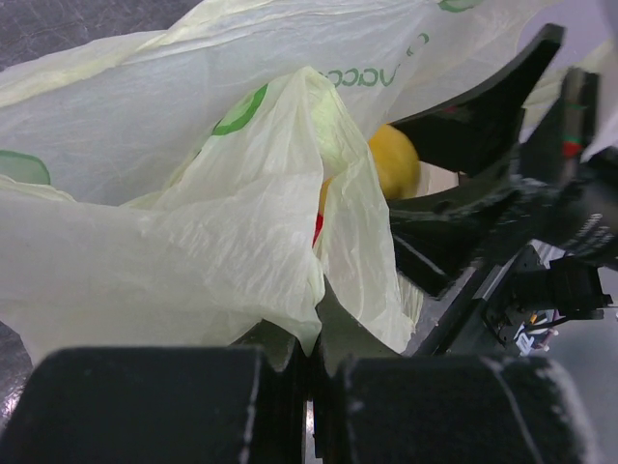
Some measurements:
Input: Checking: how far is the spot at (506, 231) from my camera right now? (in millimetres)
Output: 159
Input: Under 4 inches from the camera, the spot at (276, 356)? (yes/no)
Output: yes
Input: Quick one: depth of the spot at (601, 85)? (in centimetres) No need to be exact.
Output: 17
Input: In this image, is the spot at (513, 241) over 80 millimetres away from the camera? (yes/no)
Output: yes
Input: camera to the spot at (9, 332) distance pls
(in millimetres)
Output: 287
